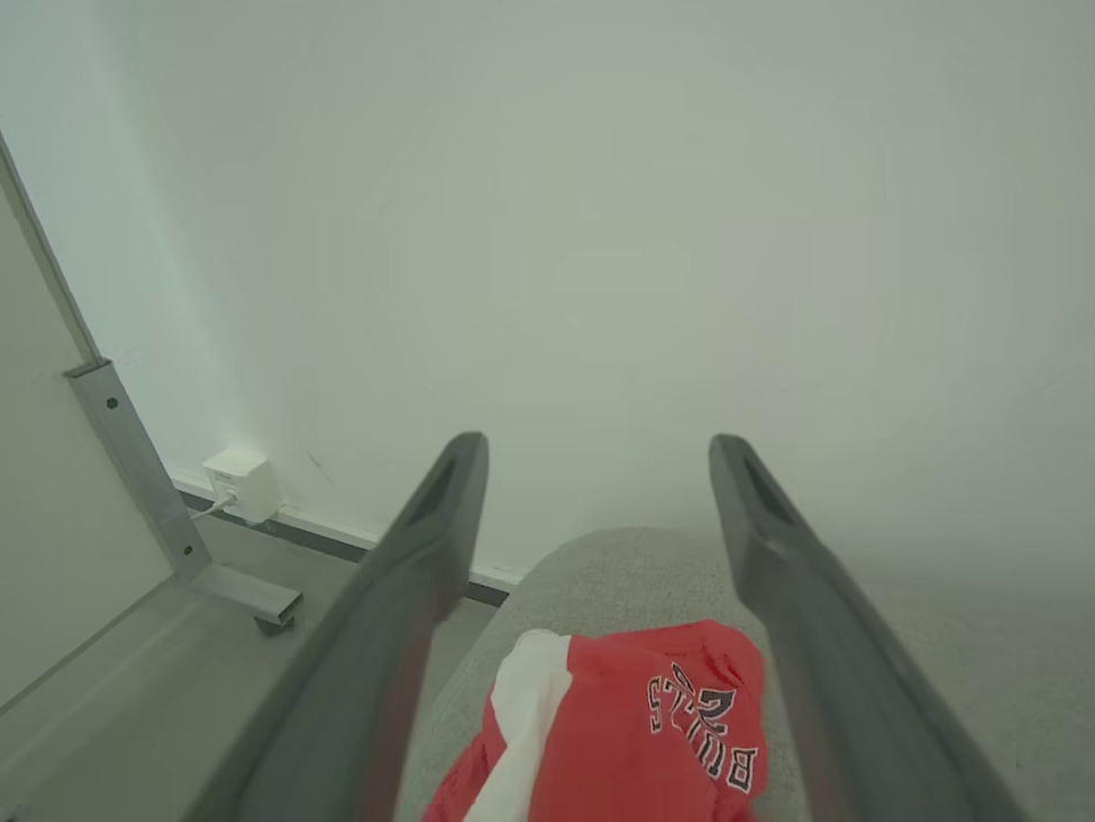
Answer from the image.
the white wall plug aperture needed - 9 centimetres
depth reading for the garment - 21 centimetres
